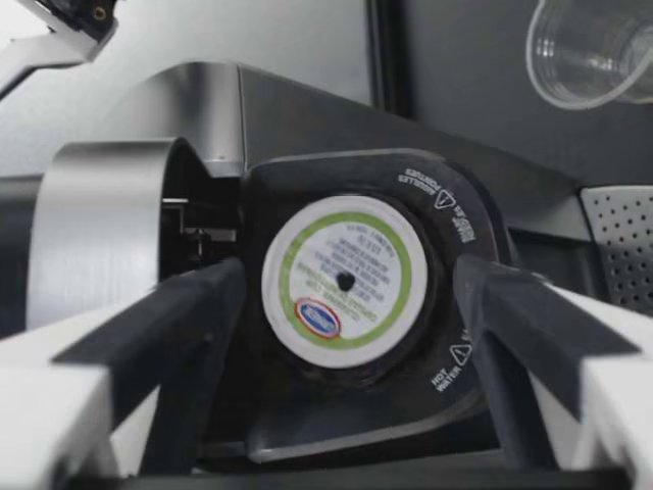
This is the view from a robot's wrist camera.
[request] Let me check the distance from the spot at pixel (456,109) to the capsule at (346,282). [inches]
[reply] 15.8 in
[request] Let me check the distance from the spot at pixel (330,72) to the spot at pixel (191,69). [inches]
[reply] 14.3 in
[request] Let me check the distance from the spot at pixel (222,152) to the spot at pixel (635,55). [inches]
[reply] 11.8 in
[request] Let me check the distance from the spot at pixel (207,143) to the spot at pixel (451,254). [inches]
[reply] 5.0 in
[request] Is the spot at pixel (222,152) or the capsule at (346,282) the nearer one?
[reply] The capsule at (346,282)
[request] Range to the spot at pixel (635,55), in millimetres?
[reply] 425 mm
